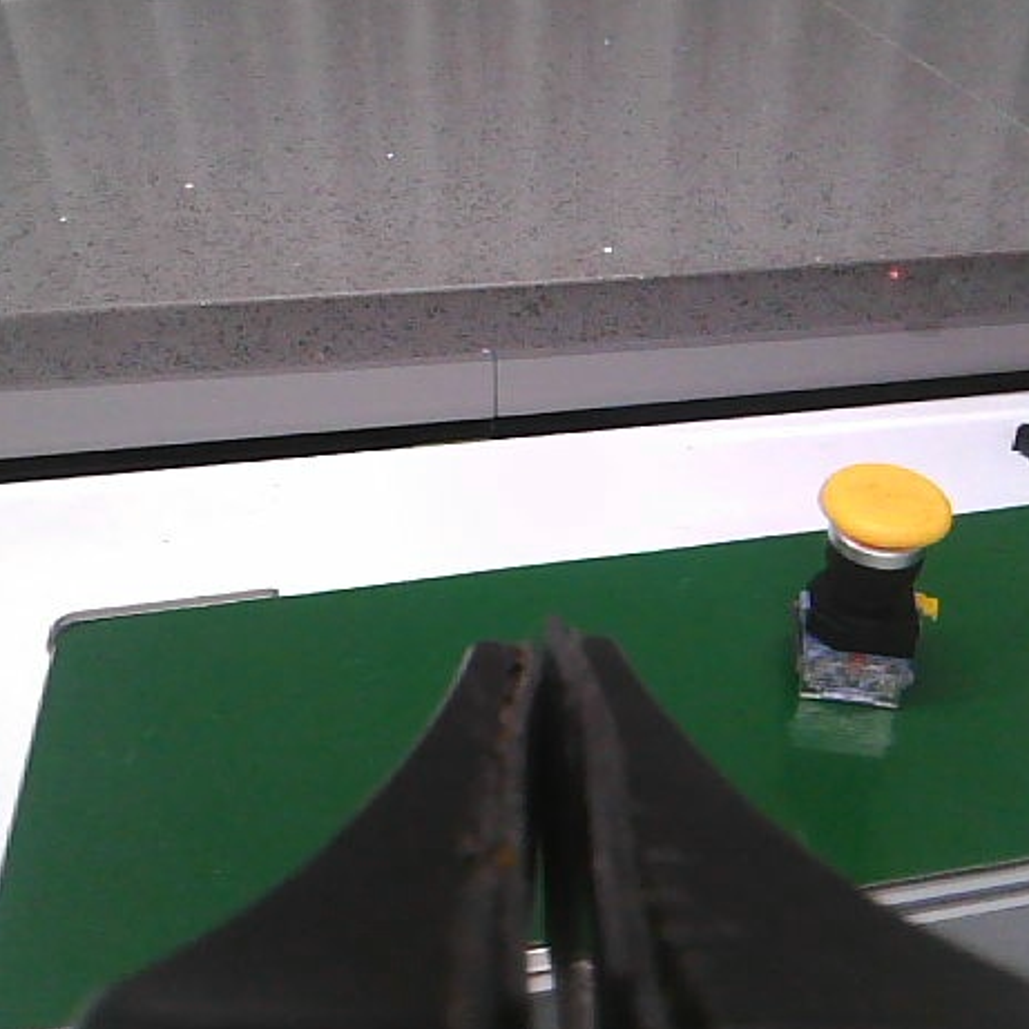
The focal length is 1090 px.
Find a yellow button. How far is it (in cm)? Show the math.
Pixel: (882, 507)
Edge pixels: (822, 506), (949, 506)
Apparent size = 949 − 822 = 127 px
Physical size ≈ 3.6 cm
Depth = focal length × physical size ÷ apparent size = 1090 × 3.6 ÷ 127 = 30.9 cm
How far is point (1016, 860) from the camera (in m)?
0.311
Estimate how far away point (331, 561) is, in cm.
52.3
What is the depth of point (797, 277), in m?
0.571
